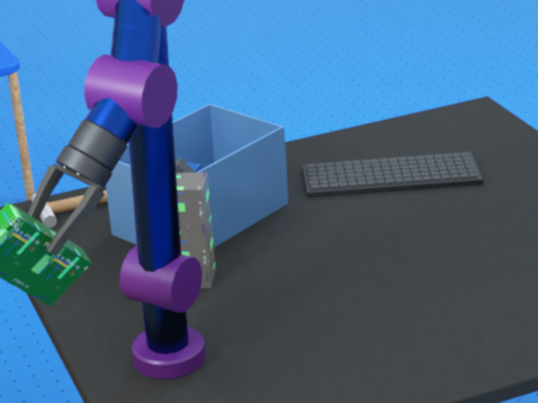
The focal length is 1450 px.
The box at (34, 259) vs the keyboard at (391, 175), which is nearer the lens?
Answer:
the box
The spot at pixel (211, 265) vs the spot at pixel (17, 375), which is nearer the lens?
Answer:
the spot at pixel (211, 265)
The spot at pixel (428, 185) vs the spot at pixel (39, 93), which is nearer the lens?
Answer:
the spot at pixel (428, 185)
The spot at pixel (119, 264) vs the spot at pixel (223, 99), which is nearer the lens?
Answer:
the spot at pixel (119, 264)
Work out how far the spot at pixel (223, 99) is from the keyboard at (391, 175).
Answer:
about 2.15 m
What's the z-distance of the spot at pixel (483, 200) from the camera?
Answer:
about 2.89 m
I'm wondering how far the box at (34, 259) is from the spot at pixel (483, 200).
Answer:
about 1.14 m
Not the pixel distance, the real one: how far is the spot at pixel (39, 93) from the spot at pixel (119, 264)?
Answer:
about 2.57 m
